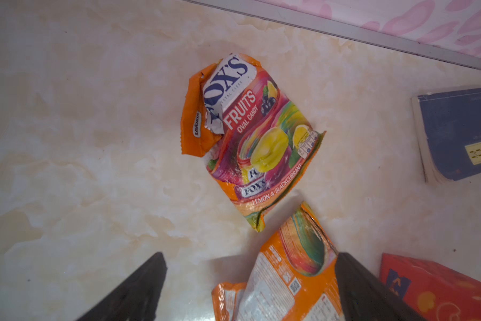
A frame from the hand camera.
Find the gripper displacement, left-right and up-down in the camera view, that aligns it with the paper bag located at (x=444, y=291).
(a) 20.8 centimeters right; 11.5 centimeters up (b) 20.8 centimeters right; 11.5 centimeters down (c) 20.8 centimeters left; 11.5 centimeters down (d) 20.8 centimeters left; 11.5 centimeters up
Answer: b
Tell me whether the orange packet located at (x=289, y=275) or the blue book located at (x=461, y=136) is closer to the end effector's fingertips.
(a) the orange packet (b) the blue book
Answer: a
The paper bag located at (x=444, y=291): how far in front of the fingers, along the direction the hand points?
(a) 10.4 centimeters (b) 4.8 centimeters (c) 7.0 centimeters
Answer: b
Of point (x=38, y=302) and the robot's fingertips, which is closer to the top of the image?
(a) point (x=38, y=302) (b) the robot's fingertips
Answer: b
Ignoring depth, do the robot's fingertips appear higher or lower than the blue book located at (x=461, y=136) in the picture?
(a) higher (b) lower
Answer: b
